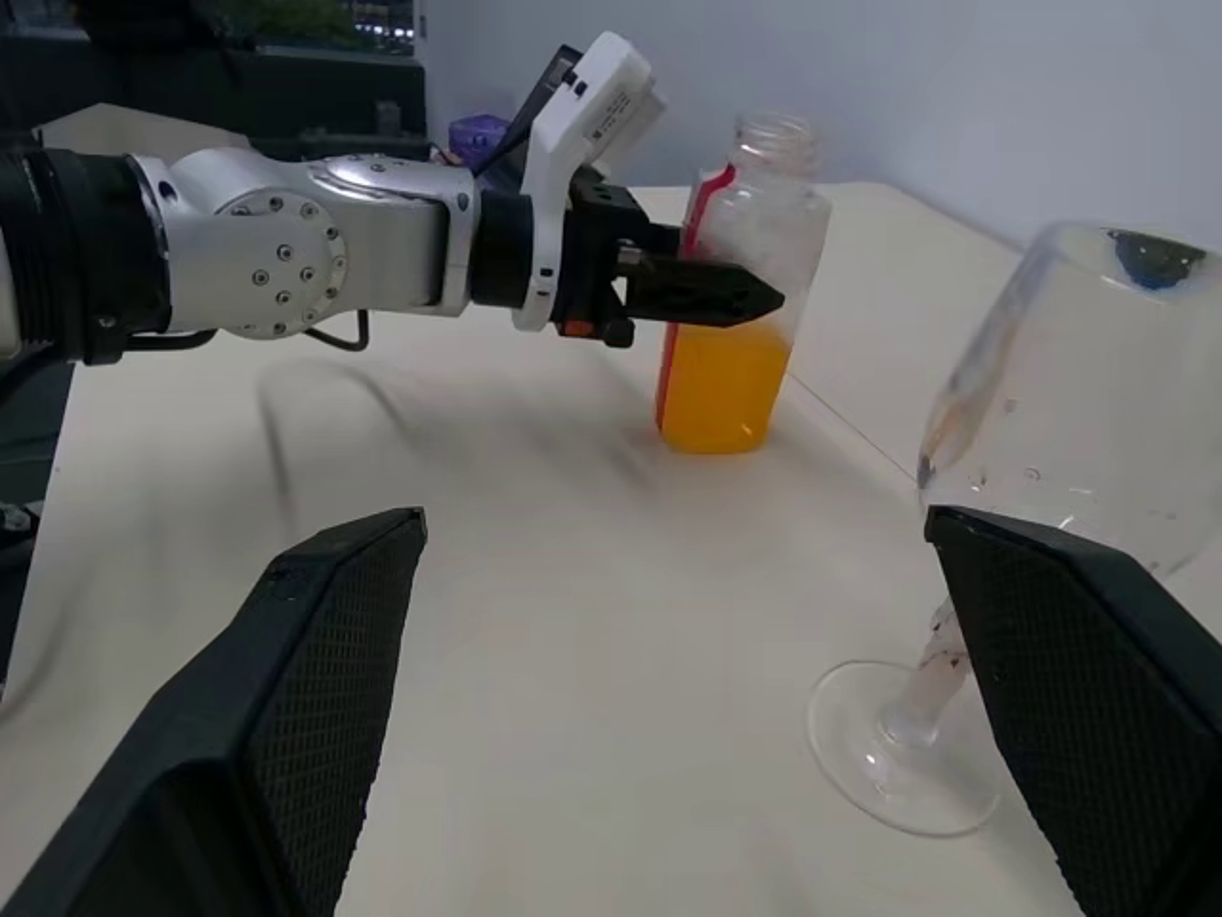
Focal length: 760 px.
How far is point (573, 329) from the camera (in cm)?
32.9
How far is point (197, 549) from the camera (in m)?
0.292
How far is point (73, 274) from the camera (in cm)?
22.8
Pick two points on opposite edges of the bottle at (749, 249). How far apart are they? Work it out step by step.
Physical span ~ 15.7 cm
Endpoints: (700, 451), (783, 116)
Span in pixels = sqrt((783 - 700)**2 + (451 - 116)**2) = 345 px
